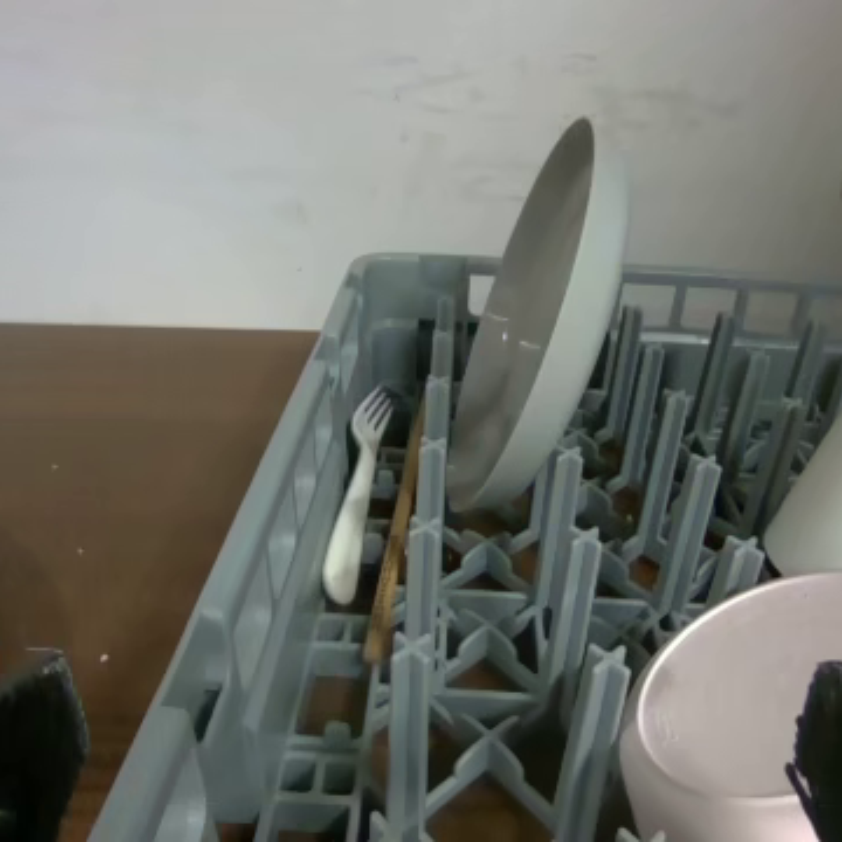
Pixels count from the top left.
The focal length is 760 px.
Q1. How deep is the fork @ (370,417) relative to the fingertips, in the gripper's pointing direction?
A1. Around 33 cm forward.

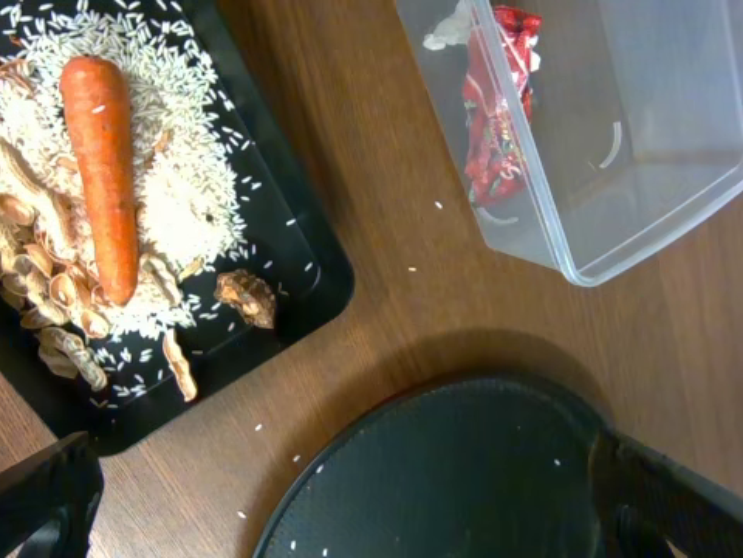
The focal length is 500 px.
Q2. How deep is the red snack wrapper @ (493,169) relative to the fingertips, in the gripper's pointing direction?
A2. Around 24 cm forward.

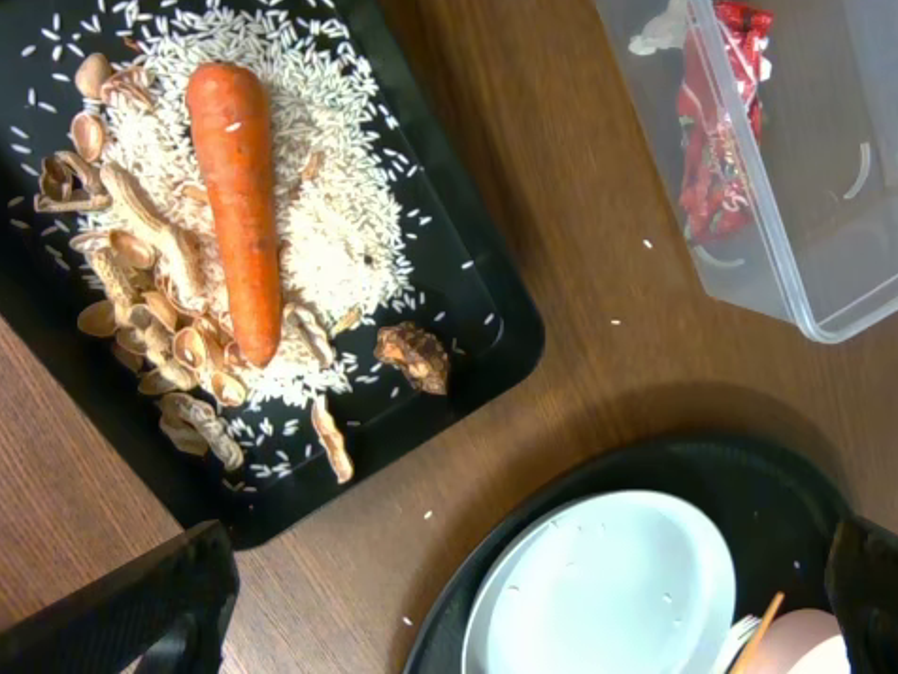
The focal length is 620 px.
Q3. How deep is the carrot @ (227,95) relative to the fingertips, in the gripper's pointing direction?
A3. Around 20 cm forward.

